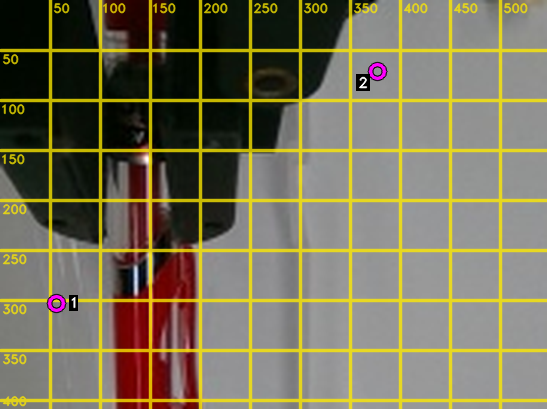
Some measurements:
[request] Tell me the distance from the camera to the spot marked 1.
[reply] roughly 204 mm
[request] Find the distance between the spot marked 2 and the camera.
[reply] roughly 180 mm
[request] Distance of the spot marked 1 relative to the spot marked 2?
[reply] roughly 119 mm
